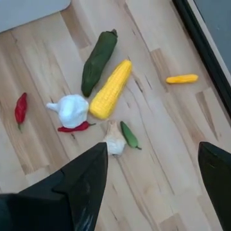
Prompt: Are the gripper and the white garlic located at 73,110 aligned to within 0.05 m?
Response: No

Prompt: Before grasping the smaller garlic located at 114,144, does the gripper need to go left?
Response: Yes

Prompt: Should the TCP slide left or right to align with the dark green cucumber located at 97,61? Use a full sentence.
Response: To grasp the dark green cucumber located at 97,61, the jaws have to slide left.

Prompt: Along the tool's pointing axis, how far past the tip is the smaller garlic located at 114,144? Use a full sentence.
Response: Projected onto the approach axis, the distance from the fingertips to the smaller garlic located at 114,144 comes to 22.0 cm.

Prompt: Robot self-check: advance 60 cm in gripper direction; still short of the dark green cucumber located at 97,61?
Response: No

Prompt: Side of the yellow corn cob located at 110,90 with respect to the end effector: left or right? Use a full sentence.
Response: Horizontally, the yellow corn cob located at 110,90 is offset from the gripper to the left.

